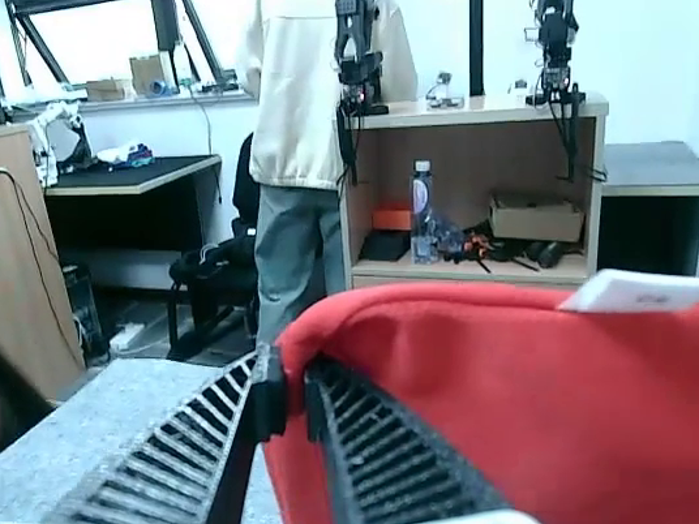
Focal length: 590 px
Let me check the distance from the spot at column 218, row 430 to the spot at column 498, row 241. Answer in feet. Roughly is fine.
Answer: approximately 4ft
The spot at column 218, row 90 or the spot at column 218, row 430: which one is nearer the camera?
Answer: the spot at column 218, row 430
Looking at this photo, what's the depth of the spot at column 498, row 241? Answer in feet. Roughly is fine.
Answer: approximately 4ft
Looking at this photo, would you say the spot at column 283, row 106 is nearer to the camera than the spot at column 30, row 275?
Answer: yes
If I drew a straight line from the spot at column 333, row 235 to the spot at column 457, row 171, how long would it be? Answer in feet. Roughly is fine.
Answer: approximately 1ft
